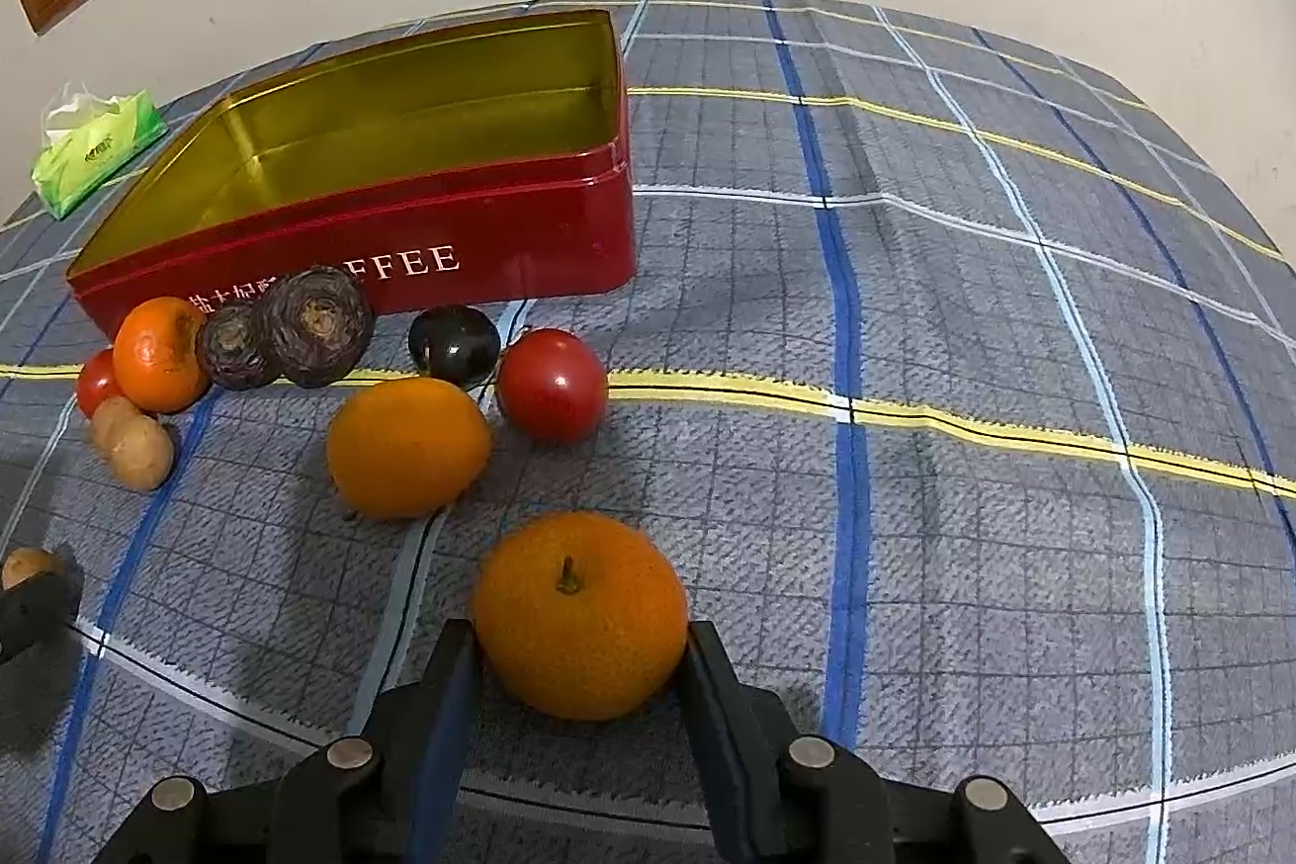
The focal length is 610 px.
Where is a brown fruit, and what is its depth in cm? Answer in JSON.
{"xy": [143, 450], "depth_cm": 16.0}
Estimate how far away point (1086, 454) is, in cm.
13.8
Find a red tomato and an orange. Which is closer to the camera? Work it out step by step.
Red tomato: at (550, 375), depth: about 14.6 cm
Orange: at (577, 606), depth: about 10.3 cm
Comparison: 10.3 < 14.6
Closer: orange
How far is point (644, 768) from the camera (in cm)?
11.7
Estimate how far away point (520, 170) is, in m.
0.15
